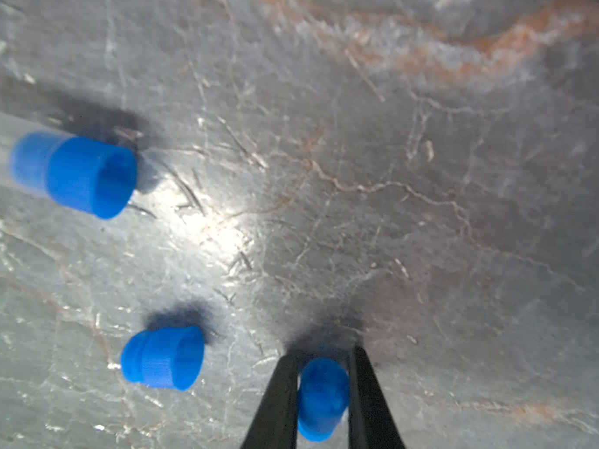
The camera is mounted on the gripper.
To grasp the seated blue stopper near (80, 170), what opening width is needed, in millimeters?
15mm
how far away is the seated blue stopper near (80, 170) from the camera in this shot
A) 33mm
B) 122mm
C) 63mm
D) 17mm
C) 63mm
